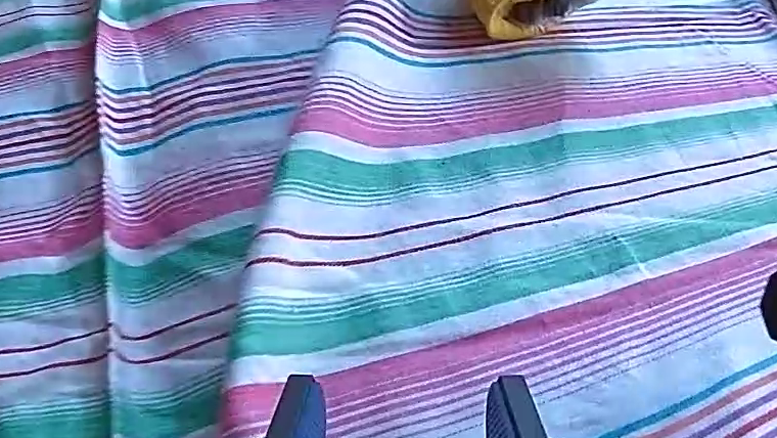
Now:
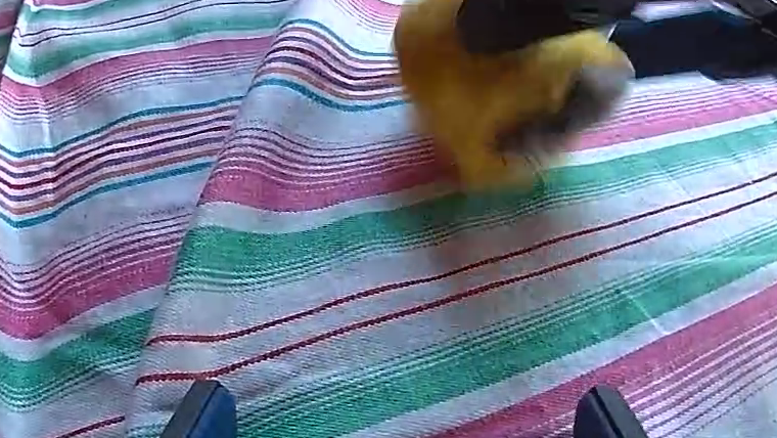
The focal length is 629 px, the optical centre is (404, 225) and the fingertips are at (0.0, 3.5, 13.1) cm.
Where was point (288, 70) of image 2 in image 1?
[359, 29]
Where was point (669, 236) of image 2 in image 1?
[663, 198]
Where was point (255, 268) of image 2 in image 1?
[333, 195]
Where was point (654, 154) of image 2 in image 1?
[660, 125]
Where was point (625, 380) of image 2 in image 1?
[611, 309]
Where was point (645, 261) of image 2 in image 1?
[640, 216]
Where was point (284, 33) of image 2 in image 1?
out of view
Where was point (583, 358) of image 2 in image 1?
[581, 289]
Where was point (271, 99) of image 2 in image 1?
[345, 52]
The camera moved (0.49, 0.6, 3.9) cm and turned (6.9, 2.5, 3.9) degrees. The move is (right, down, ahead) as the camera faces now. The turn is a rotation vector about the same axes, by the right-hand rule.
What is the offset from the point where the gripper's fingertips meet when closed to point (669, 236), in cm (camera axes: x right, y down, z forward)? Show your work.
In image 1: (663, 198)
Lens distortion: large, but it mostly cancels out here
With the camera's turn undone = (663, 198) rotated by (-6.9, -2.5, -3.9) degrees = (632, 257)
Parallax in x = 632 - 669 = -37 px
Pixels from centre = 632 - 404 = 228 px
Depth = (focal length * move right - pixels from centre * move ahead) / parallax = (629 * 0.49 - 228 * 3.9) / (-37) = (308.21 - 889.2) / (-37) = -580.99 / (-37) = 15.7 cm
Right of the camera ~ 7.1 cm
Down from the camera ~ 0.3 cm
From the fingertips = (right, down, depth) - fingertips = (7.1, 0.3, 15.7) - (0.0, 3.5, 13.1) = (7.1, -3.2, 2.6) cm
Between the fingers? no
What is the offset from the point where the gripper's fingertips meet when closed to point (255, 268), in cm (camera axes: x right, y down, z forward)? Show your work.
In image 1: (333, 195)
Lens distortion: small
With the camera's turn undone = (333, 195) rotated by (-6.9, -2.5, -3.9) degrees = (306, 277)
Parallax in x = 306 - 255 = 51 px
Pixels from centre = 306 - 404 = -98 px
Depth = (focal length * move right - pixels from centre * move ahead) / parallax = (629 * 0.49 - (-98) * 3.9) / 51 = (308.21 - (-382.2)) / 51 = 690.41 / 51 = 13.5 cm
Right of the camera = (x - centre x) * depth / focal length = (255 - 404) * 13.5 / 629 = -3.2 cm
Down from the camera = (y - centre y) * depth / focal length = (268 - 225) * 13.5 / 629 = 0.9 cm
From the fingertips = (right, down, depth) - fingertips = (-3.2, 0.9, 13.5) - (0.0, 3.5, 13.1) = (-3.2, -2.6, 0.4) cm
Between the fingers? no
